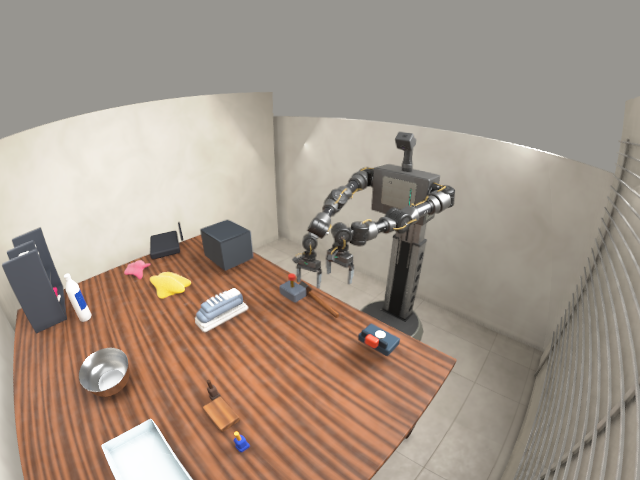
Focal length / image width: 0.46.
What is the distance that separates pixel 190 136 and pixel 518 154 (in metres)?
2.859

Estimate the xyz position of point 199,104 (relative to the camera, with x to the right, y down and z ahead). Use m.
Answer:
(-1.185, -1.333, 2.539)

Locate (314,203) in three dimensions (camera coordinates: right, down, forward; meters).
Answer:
(-0.063, -0.418, 3.372)

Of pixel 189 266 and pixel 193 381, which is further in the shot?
pixel 189 266

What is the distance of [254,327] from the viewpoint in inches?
55.09

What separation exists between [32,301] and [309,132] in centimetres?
291.1

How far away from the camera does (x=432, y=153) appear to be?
222.0 cm

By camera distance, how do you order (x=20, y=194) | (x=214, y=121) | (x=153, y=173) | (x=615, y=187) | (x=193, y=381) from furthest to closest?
(x=214, y=121) → (x=153, y=173) → (x=20, y=194) → (x=615, y=187) → (x=193, y=381)

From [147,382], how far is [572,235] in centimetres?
272.2

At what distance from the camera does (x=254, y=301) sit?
1.587 meters

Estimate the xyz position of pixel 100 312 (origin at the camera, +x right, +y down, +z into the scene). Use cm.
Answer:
(-131.0, 43.3, 139.3)

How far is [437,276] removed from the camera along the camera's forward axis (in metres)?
2.563

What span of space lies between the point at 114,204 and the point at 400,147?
7.927 ft

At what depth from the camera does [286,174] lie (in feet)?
11.619

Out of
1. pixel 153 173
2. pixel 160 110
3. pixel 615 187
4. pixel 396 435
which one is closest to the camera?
pixel 396 435

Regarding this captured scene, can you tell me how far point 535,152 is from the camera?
1639 mm

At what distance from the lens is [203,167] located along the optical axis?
2.821 meters

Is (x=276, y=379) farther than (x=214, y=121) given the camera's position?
No

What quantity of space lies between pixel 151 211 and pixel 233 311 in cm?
173.5

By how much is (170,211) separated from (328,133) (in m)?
1.783

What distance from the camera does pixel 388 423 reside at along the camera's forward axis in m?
0.923

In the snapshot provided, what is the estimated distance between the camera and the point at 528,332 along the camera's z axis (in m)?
2.039
